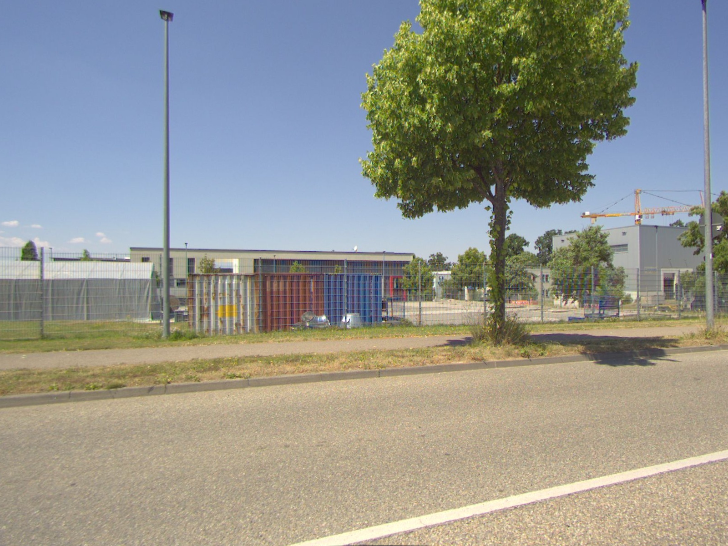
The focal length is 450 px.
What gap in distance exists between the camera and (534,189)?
9.65m

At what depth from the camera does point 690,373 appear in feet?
22.6

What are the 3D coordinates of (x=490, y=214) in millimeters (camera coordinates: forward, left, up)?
(8662, -2493, 1093)

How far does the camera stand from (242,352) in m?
8.04

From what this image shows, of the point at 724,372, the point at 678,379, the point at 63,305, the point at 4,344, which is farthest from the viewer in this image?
the point at 63,305

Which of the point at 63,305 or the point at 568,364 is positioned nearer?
the point at 568,364

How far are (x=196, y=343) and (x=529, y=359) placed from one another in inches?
268

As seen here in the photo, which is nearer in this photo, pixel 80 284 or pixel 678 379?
pixel 678 379

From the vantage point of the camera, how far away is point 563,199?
386 inches

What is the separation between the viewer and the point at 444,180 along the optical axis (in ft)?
28.9

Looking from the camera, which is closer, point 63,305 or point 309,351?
point 309,351

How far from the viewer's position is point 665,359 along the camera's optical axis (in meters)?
7.82

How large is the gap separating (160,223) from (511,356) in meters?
8.41

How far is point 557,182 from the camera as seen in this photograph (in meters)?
9.58

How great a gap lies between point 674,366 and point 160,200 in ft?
36.3

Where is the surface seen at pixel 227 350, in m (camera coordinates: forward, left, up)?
(8.82, 2.63, -1.45)

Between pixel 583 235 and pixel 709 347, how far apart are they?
3927 centimetres

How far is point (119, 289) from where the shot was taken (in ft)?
109

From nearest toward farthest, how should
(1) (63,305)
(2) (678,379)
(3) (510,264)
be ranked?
1. (2) (678,379)
2. (1) (63,305)
3. (3) (510,264)

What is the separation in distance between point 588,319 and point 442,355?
10853 mm

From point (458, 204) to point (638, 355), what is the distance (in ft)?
14.4

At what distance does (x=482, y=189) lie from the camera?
9278 mm

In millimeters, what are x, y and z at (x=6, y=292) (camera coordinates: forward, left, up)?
(30855, 23547, -1250)
